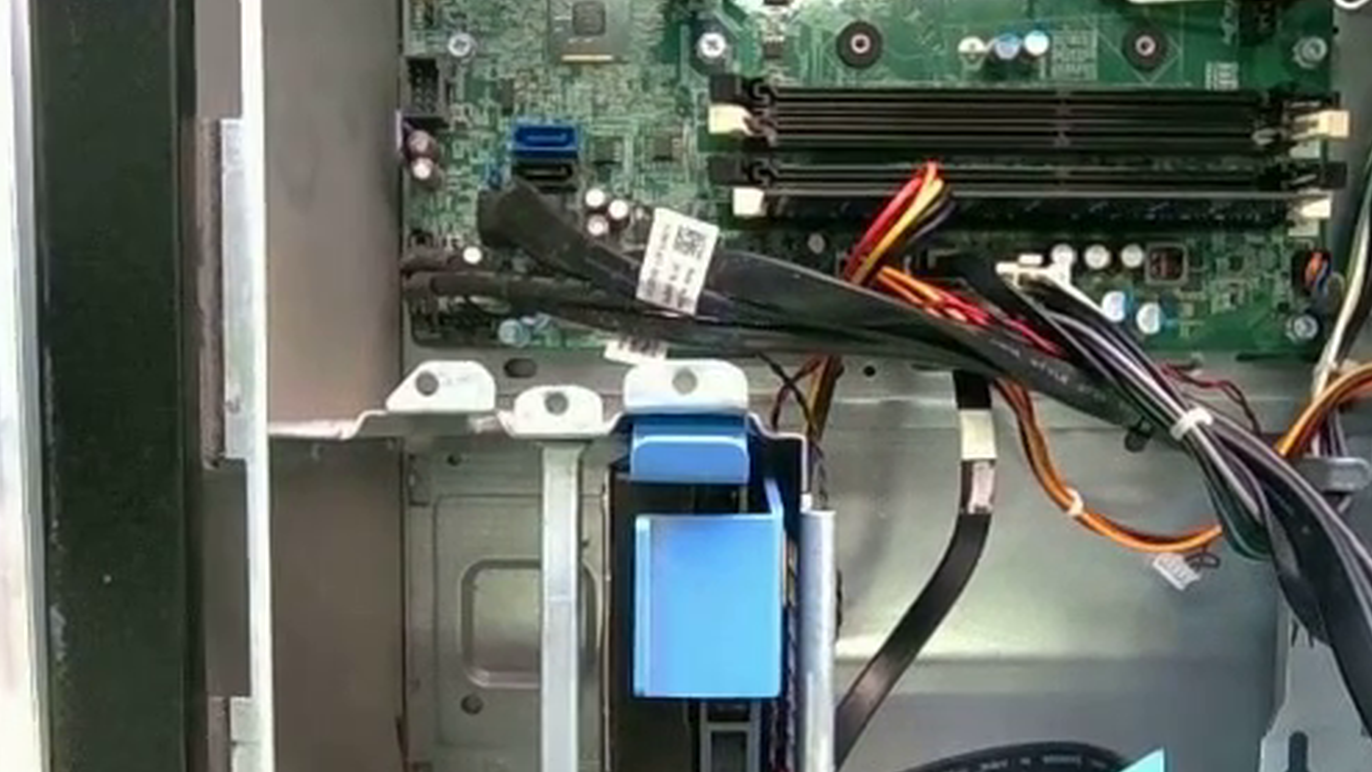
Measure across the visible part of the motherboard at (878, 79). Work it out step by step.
Real size ≈ 24.2 cm
Edges: (406, 79), (1331, 79)
Apparent size = 1331 - 406 = 925 px
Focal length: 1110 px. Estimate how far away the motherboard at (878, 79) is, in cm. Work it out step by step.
Depth = focal length × real size / apparent size = 1110 × 24.2 / 925 = 29.0 cm
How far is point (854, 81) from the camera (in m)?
0.289
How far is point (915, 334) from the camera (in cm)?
22.9
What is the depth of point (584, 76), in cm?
29.0
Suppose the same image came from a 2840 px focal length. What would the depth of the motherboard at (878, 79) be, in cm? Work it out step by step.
Depth = focal length × real size / apparent size = 2840 × 24.2 / 925 = 74.3 cm
